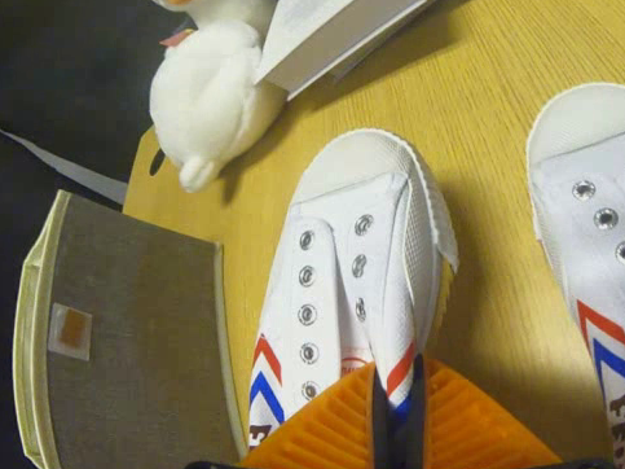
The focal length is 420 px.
(1) How far into the scene is the point at x=132, y=356, counting from the camera? Roughly is fine.
Solution: around 286 millimetres
(2) How far into the scene is the point at x=45, y=264, counting from the camera? Roughly is fine.
Solution: around 264 millimetres
(3) How far into the scene is the point at x=258, y=26, counting from the camera? Roughly is fine.
Solution: around 400 millimetres
(4) How far into the scene is the point at x=168, y=66, counting from the camera? Roughly is fine.
Solution: around 381 millimetres
(5) How far into the scene is the point at x=353, y=259, counting from the camera? Roughly is fine.
Solution: around 160 millimetres
(6) How far into the scene is the point at x=615, y=78, counting from the camera? Roughly is fine.
Solution: around 174 millimetres
(7) Can you measure the point at x=132, y=356 to the point at x=325, y=354? Roughly is fine.
Solution: around 203 millimetres
(8) What distance is the point at x=325, y=354 from the camera at? Roughly is fine.
Solution: around 150 millimetres
